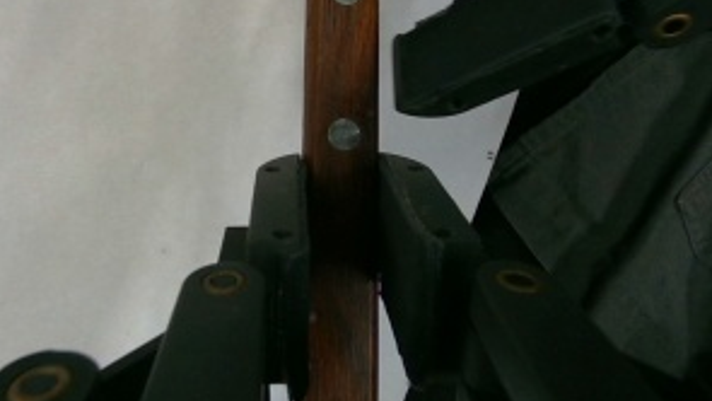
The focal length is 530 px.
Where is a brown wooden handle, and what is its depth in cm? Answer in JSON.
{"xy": [341, 49], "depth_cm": 8.5}
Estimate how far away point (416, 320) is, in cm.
7.2
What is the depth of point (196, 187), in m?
0.155
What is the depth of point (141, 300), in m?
0.153
